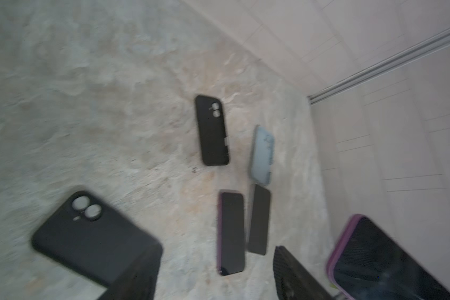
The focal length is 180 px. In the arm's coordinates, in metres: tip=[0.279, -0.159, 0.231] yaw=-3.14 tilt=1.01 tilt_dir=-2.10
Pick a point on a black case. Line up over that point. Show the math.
Black case: at (97, 247)
Spot straight below the gripper: (118, 235)
Offset right in the picture ≈ -0.022 m
Offset up in the picture ≈ -0.013 m
Picture right, in the arm's axes = (cos(yaw), sin(yaw)) = (cos(-3.14), sin(-3.14)) = (-1.000, -0.002)
Picture up, in the arm's axes = (-sin(yaw), cos(yaw)) = (0.002, -1.000)
Move = offset right × picture right + offset up × picture up = -0.022 × (-1.000, -0.002) + (-0.013) × (0.002, -1.000) = (0.022, 0.013) m
Target = tip + move = (0.279, -0.159) + (0.022, 0.013) = (0.301, -0.146) m
Length of the move = √(0.022² + 0.013²) = 0.026 m
Lined up before moving (within 0.02 m)? 0.026 ≥ 0.02, so no
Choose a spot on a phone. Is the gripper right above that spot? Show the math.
Phone: at (210, 112)
Spot straight below the gripper: (118, 235)
Offset right in the picture ≈ 0.149 m
Offset up in the picture ≈ 0.237 m
Picture right, in the arm's axes = (cos(yaw), sin(yaw)) = (cos(-3.14), sin(-3.14)) = (-1.000, -0.002)
Picture up, in the arm's axes = (-sin(yaw), cos(yaw)) = (0.002, -1.000)
Move = offset right × picture right + offset up × picture up = 0.149 × (-1.000, -0.002) + 0.237 × (0.002, -1.000) = (-0.149, -0.237) m
Target = tip + move = (0.279, -0.159) + (-0.149, -0.237) = (0.130, -0.396) m
Length of the move = √((-0.149)² + (-0.237)²) = 0.280 m
Lined up (within 0.02 m)? 0.280 ≥ 0.02, so no
